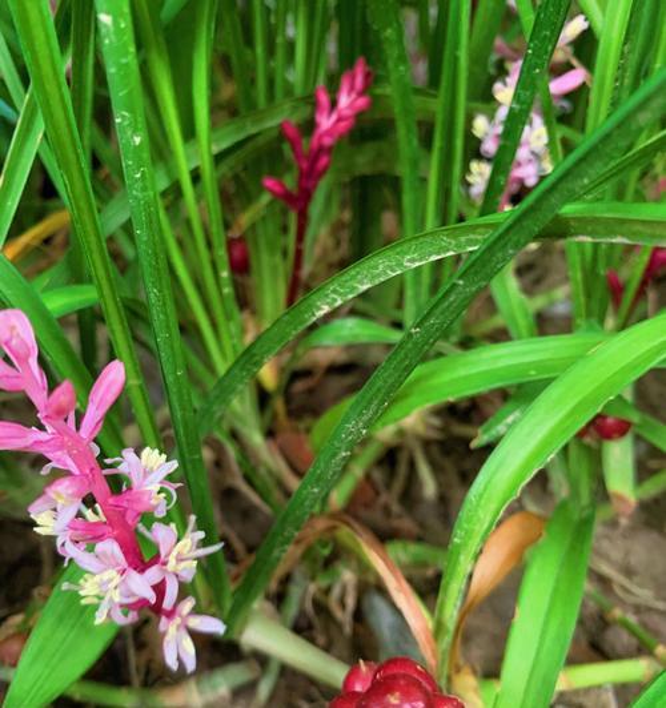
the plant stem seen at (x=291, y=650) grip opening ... 0.007 meters
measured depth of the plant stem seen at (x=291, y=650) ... 0.308 meters
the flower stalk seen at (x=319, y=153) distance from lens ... 0.306 meters
